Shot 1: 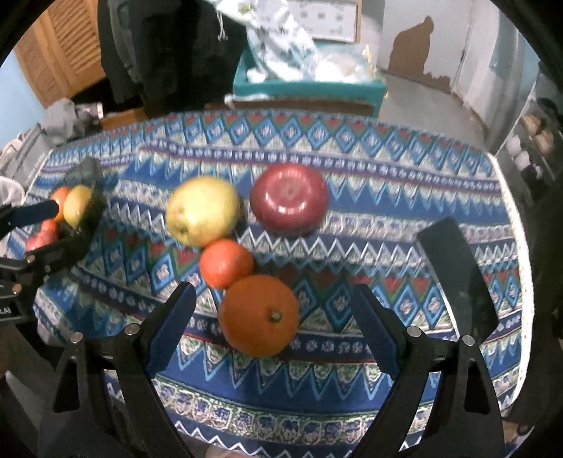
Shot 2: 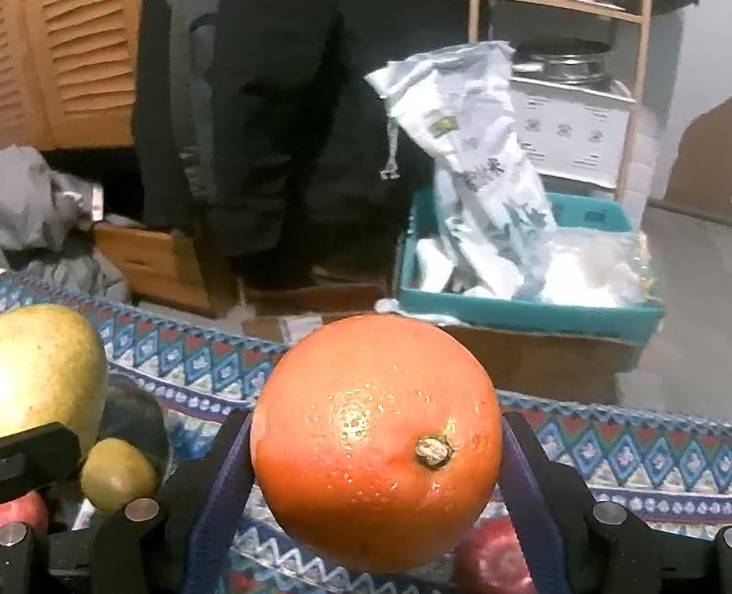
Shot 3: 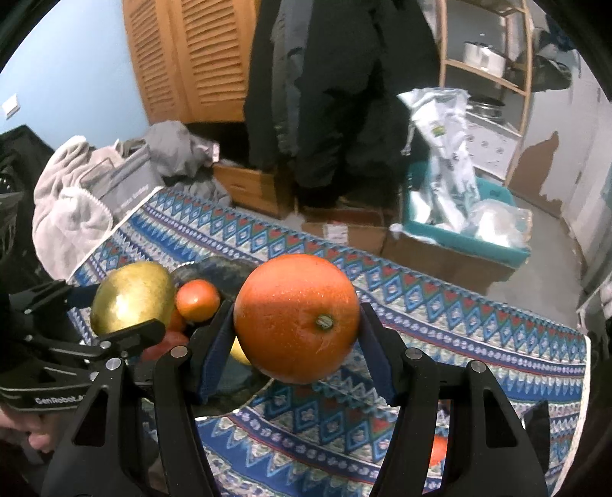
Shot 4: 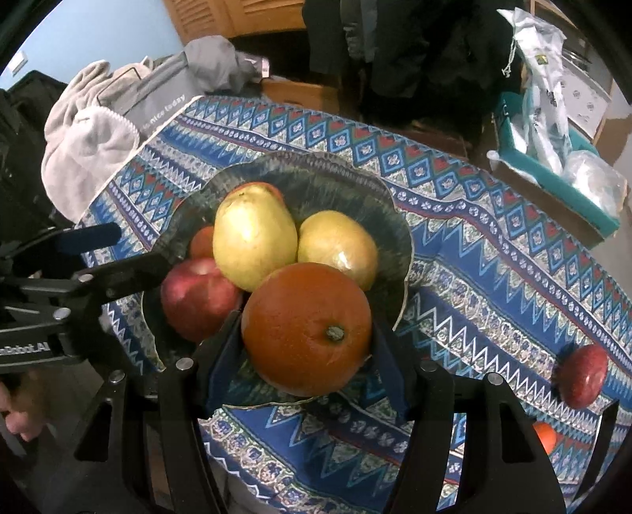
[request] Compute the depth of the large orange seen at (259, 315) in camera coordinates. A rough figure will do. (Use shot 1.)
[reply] ~5 inches
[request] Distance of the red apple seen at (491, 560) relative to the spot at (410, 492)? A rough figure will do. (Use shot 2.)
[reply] ~9 inches
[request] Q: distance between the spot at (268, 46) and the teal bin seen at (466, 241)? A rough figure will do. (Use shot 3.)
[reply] ~26 inches
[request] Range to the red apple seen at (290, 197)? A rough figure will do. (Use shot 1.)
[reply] ~7 inches
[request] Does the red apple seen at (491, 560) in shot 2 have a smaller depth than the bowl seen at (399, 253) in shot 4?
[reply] no
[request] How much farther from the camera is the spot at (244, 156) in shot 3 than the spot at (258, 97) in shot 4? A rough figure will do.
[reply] 8 inches
